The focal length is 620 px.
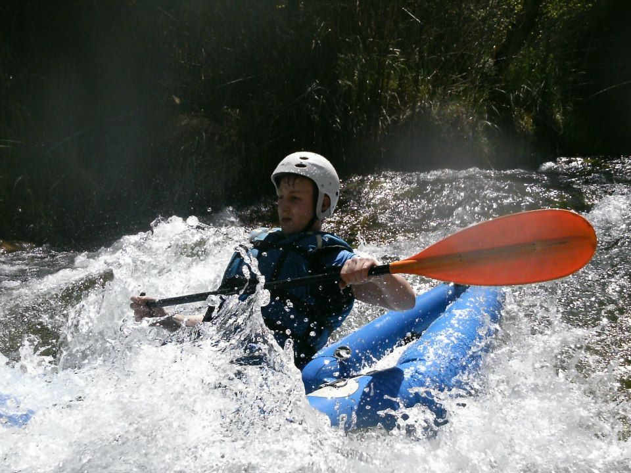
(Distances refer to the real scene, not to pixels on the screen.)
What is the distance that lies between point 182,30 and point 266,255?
5.00 meters

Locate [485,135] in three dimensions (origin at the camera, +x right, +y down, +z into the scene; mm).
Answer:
(1815, -1085, 6637)

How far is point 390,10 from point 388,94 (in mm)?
1157

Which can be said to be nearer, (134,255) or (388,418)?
(388,418)

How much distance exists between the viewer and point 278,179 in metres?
2.98

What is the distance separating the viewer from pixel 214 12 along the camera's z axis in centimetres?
700

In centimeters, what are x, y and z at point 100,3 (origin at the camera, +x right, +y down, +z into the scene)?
(-237, -258, 687)

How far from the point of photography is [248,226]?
18.9ft

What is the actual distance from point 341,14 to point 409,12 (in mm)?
809

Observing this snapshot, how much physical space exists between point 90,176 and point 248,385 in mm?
4496

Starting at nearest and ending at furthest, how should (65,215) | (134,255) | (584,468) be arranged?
1. (584,468)
2. (134,255)
3. (65,215)

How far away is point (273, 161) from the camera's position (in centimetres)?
643

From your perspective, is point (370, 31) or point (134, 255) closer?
point (134, 255)

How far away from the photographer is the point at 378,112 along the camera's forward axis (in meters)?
6.55

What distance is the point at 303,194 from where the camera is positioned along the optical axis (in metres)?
2.83

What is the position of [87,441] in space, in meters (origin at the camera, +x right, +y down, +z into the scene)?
(-0.85, 0.76, 2.31)

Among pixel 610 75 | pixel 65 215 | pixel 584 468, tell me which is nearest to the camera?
pixel 584 468

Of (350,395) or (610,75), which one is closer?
(350,395)

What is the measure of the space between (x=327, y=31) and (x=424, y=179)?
2055 mm

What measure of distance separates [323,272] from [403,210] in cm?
310

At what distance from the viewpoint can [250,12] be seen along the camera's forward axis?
22.9 feet

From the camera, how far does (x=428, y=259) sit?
2.78 m

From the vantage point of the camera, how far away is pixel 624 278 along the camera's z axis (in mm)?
4195
